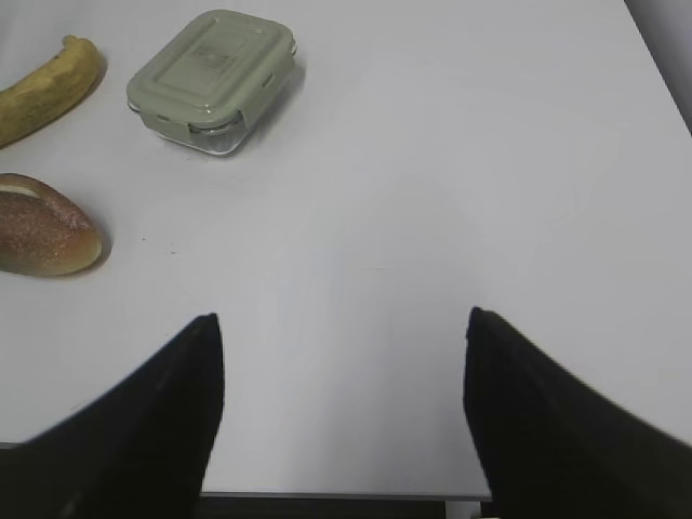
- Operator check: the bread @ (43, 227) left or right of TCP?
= left
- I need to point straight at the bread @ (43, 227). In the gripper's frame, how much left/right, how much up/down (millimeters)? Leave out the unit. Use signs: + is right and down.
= (-198, 69)
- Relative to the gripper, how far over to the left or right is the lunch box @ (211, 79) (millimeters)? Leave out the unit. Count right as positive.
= -101
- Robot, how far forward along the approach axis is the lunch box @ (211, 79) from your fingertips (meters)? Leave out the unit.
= 0.352
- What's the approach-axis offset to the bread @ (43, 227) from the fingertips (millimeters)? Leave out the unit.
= 237
